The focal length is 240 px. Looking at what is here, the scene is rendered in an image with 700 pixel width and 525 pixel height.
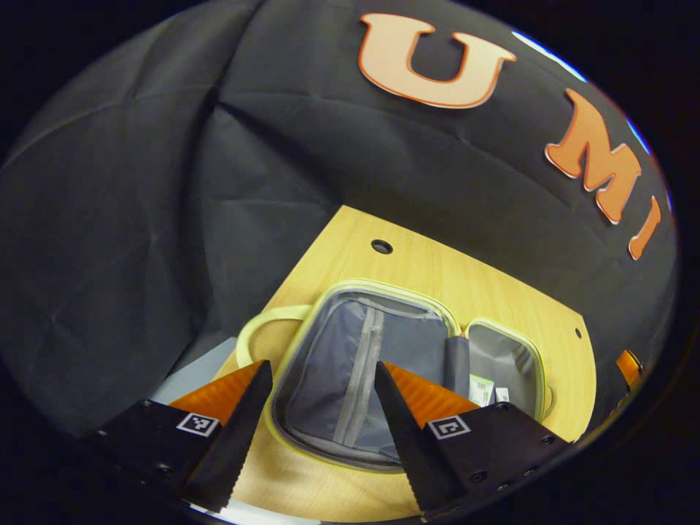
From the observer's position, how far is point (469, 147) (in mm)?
391

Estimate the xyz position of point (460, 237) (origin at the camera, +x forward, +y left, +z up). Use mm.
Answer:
(585, -303, 78)

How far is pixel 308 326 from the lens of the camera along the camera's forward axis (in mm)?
289

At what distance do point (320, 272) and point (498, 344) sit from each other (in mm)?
393

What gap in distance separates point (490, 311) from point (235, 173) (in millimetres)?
799

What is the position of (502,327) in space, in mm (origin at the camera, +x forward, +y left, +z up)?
(367, -301, -139)

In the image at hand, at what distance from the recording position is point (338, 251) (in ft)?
1.662

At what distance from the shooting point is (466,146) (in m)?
0.393

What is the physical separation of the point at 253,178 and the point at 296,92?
0.305 metres

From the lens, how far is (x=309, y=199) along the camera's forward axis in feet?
2.064

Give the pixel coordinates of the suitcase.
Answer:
[372, 364]

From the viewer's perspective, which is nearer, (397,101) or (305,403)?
(305,403)

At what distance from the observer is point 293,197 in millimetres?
628

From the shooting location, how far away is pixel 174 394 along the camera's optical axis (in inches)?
27.09

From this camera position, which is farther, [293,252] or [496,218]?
[293,252]

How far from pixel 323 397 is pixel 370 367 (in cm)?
7.8

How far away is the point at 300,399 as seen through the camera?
0.725 feet

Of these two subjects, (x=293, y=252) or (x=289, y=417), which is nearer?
(x=289, y=417)

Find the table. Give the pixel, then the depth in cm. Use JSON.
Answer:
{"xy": [414, 270], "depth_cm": 52.5}
